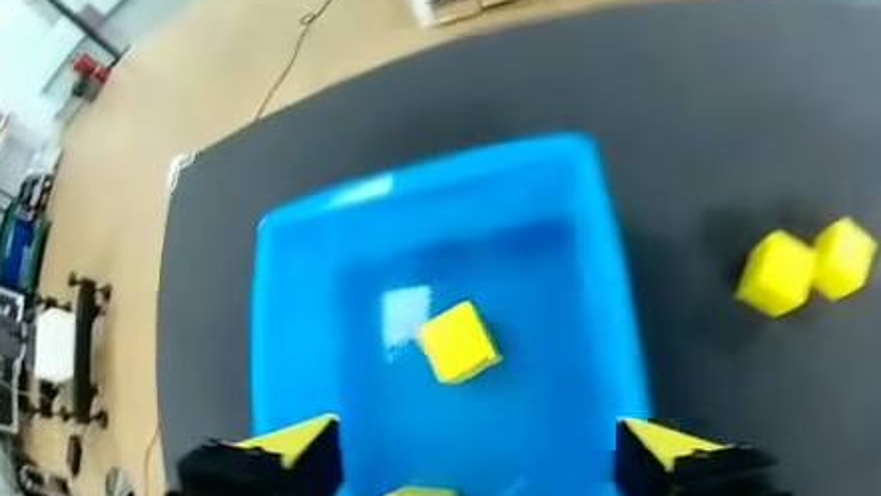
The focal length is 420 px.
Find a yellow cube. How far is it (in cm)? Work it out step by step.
Position in the image: (453, 339)
Edge pixels: (441, 312), (472, 375)
Size in the image = sqrt((472 - 441)^2 + (375 - 312)^2) = 70 px
Real size: about 3.6 cm
Distance = focal length * real size / size in the image = 420 * 3.6 / 70 = 21.6 cm
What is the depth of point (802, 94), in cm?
22.6
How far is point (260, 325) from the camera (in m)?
0.18
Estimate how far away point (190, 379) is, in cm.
27.1
